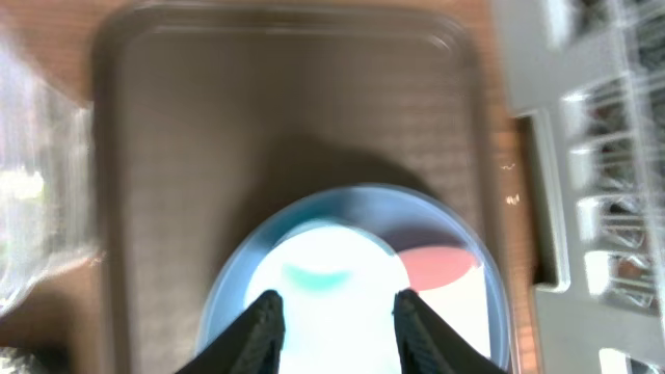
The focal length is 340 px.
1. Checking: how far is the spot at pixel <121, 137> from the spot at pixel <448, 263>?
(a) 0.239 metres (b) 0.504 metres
(a) 0.239 metres
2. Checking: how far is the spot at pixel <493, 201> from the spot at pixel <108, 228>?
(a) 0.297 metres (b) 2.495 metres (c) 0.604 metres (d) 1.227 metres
(a) 0.297 metres
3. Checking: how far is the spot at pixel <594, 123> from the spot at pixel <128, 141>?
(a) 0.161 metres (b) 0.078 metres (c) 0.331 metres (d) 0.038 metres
(c) 0.331 metres
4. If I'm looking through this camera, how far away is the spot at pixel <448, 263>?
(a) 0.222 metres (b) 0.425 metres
(a) 0.222 metres
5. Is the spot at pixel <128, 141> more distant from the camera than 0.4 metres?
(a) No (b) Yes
(a) No
